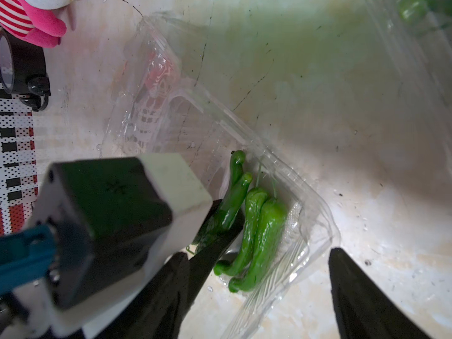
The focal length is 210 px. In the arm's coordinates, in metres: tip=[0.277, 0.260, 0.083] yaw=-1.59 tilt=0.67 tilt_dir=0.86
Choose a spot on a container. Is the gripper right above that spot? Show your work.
Container: pixel (169, 116)
Spot straight below the gripper: (308, 215)
Error right in the picture ≈ -0.153 m
Error up in the picture ≈ 0.075 m
Picture right, in the arm's axes = (cos(yaw), sin(yaw)) = (cos(-1.59), sin(-1.59)) = (-0.019, -1.000)
Picture up, in the arm's axes = (-sin(yaw), cos(yaw)) = (1.000, -0.019)
Move = error right × picture right + error up × picture up = -0.153 × (-0.019, -1.000) + 0.075 × (1.000, -0.019) = (0.078, 0.152) m
Target = tip + move = (0.277, 0.260) + (0.078, 0.152) = (0.355, 0.412) m
Length of the move = √(0.078² + 0.152²) = 0.171 m
Lined up (within 0.02 m)? 0.171 ≥ 0.02, so no
